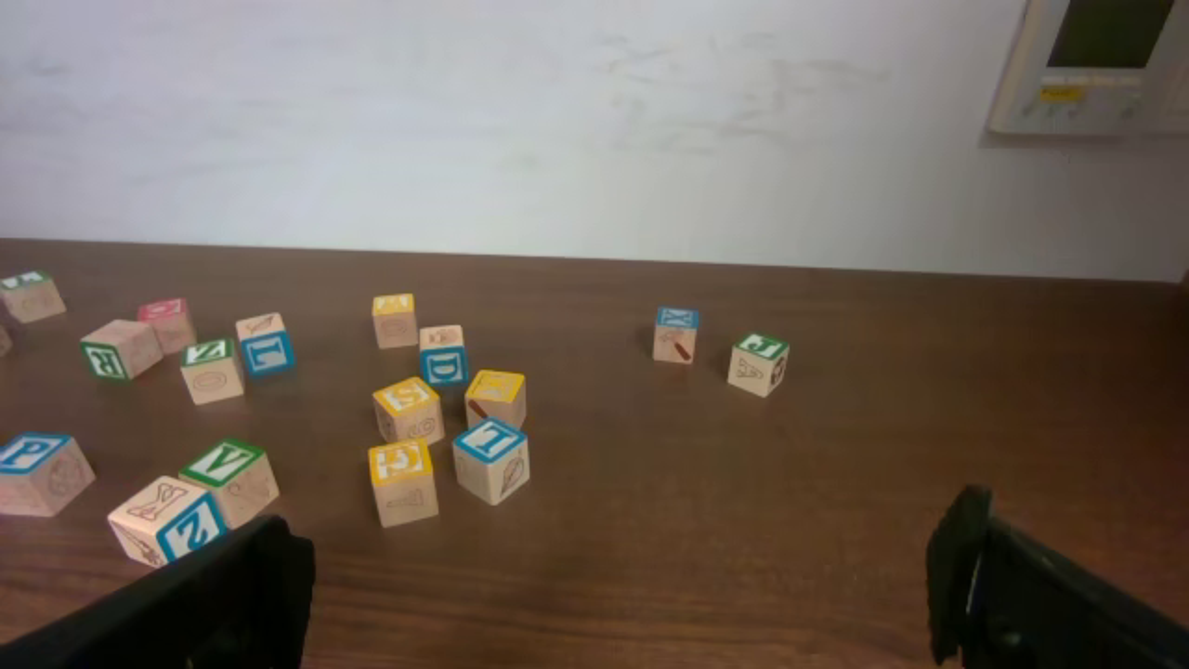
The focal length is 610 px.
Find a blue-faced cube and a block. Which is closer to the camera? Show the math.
Blue-faced cube: pixel (266, 346), depth: about 42.8 cm
Block: pixel (47, 474), depth: about 31.2 cm
Comparison: 31.2 < 42.8
Answer: block
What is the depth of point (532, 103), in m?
0.555
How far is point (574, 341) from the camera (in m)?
0.484
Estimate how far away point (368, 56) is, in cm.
54.1
